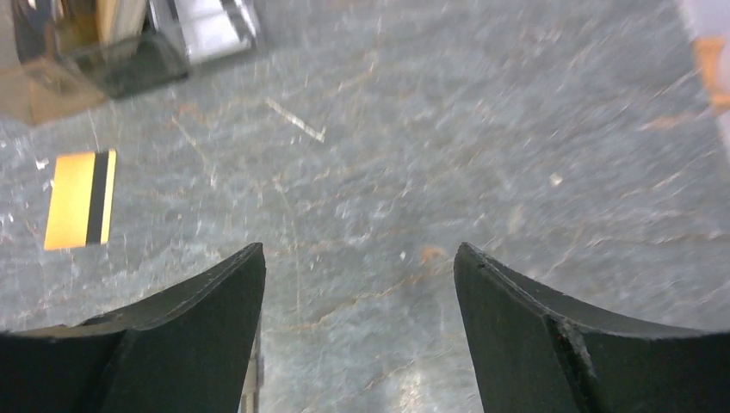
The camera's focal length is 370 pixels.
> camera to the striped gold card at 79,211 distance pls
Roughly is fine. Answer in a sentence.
It's about 32 centimeters away.
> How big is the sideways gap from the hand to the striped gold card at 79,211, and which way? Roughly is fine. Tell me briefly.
Close to 24 centimeters to the left.
